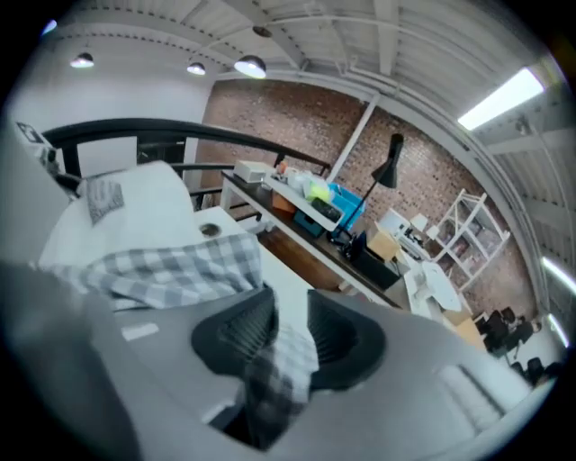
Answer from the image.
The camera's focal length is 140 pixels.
Work out whether pixel x=258, y=172 or pixel x=352, y=132 is the more distant one. Answer in JSON. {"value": "pixel x=352, y=132"}
Work out whether pixel x=248, y=214 or pixel x=275, y=135 is the more distant one. Answer in JSON. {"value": "pixel x=275, y=135"}
Work out whether pixel x=215, y=156 or pixel x=224, y=171 is the more distant one. Answer in JSON. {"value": "pixel x=215, y=156"}
Tell me the distance from the viewpoint to pixel x=211, y=153. Report lengths in cm. Answer in JSON. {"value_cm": 438}
